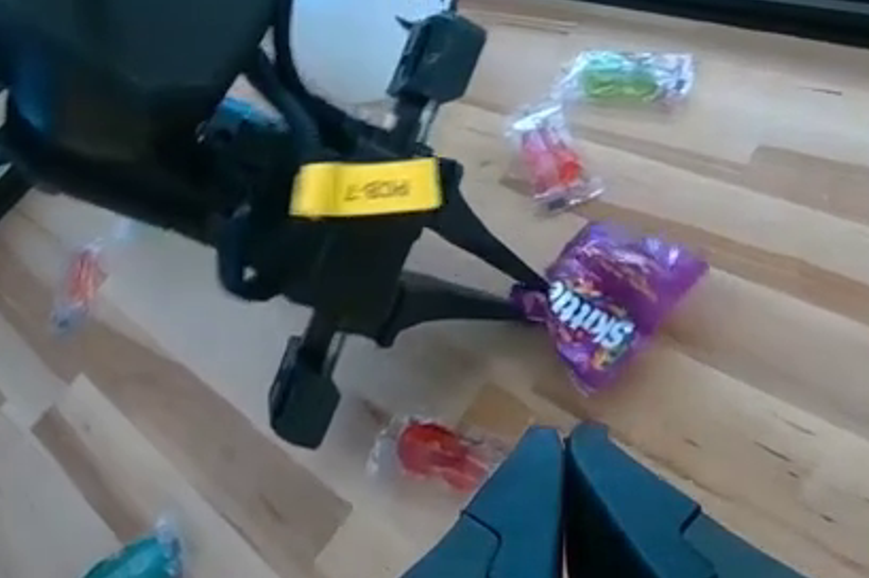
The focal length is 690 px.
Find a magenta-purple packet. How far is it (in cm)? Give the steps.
Location: (623, 275)
Endpoints: (557, 343), (662, 238)
Size in the image = sqrt((662 - 557)^2 + (343 - 238)^2) = 148 px
Actual size ≈ 6.6 cm
Depth = focal length * actual size / size in the image = 690 * 6.6 / 148 = 30.8 cm
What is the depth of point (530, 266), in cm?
34.4
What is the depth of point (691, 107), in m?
0.356
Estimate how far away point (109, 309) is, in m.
0.447
